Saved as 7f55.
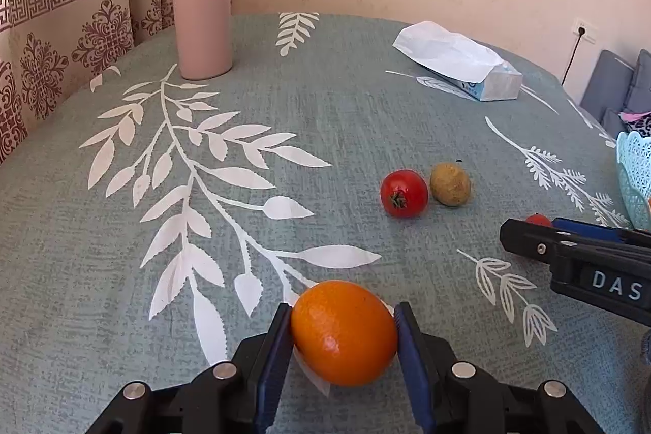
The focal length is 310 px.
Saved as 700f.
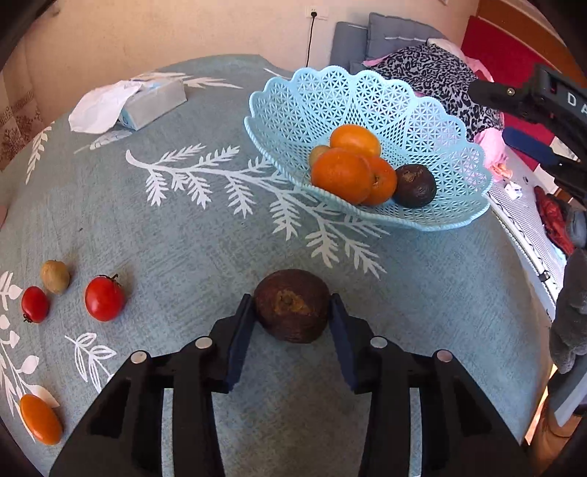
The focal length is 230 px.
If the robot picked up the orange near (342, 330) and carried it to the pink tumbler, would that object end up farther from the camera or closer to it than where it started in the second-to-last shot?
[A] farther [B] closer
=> A
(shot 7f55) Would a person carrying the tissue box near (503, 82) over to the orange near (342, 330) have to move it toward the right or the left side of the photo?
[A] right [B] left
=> B
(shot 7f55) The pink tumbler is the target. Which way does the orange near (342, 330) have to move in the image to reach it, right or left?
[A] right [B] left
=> B
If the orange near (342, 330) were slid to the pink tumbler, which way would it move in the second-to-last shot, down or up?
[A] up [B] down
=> A
